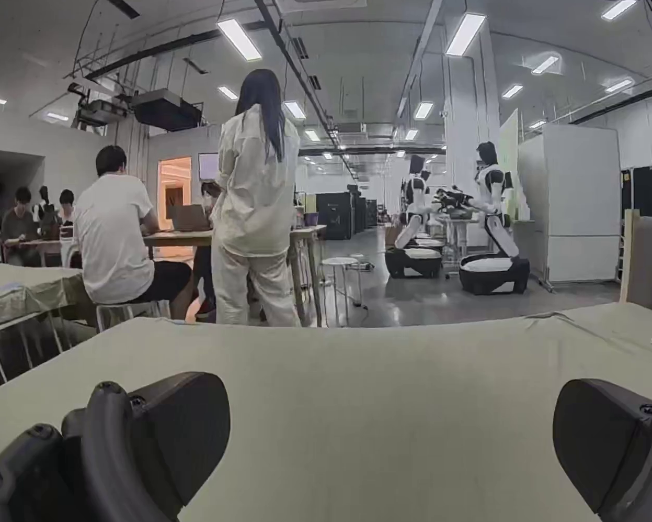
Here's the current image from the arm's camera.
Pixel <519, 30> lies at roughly 398 cm from the camera.
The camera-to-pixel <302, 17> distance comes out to 461 cm.
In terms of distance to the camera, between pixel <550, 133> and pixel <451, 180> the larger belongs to pixel <451, 180>.
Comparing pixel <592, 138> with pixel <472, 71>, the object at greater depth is pixel <472, 71>.
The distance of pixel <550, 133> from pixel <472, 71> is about 362 cm.
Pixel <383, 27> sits 471 cm from the camera.
